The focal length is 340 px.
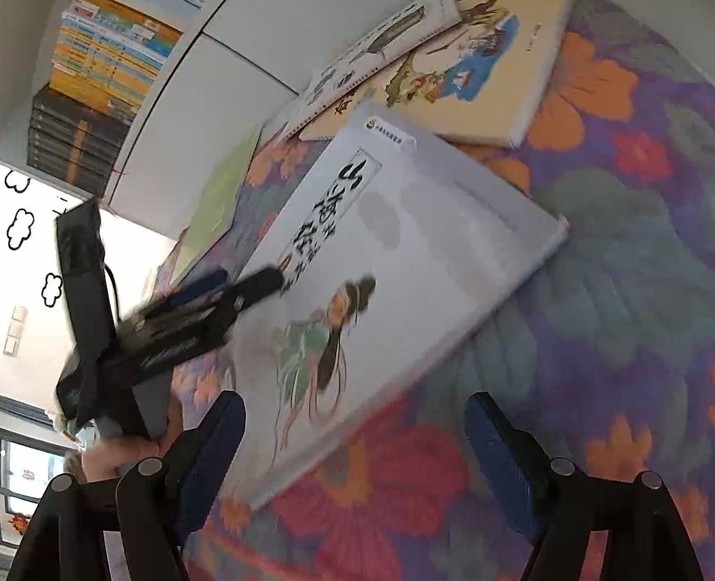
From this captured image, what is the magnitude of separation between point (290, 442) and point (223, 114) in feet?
1.491

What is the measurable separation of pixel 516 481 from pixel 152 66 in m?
0.600

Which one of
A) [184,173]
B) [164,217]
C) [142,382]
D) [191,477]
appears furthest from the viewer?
[164,217]

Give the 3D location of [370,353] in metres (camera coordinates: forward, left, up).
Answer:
(0.156, -0.006, -0.029)

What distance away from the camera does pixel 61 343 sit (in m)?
1.152

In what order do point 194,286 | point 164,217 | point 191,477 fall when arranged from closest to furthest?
point 191,477 < point 194,286 < point 164,217

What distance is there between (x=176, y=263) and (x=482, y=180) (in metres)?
0.461

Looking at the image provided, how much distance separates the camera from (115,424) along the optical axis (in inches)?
5.69

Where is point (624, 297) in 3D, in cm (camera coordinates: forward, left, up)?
(8.8, -9.0, -0.1)

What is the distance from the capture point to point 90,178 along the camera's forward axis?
516 mm

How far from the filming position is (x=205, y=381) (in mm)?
278

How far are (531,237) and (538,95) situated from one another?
0.082 m

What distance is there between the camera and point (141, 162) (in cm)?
48.6

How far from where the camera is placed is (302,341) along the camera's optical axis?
194 mm

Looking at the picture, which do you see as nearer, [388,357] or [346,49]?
[388,357]

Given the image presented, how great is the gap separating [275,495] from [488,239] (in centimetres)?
17.8

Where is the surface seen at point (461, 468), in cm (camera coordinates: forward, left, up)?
(10.9, -3.9, -6.6)

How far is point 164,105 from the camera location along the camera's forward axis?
0.392 metres

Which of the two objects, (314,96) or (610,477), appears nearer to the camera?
(610,477)

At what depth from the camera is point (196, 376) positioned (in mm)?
295

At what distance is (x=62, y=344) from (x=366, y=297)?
5.731ft

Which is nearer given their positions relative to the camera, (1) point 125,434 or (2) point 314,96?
(1) point 125,434

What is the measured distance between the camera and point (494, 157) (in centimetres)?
14.6
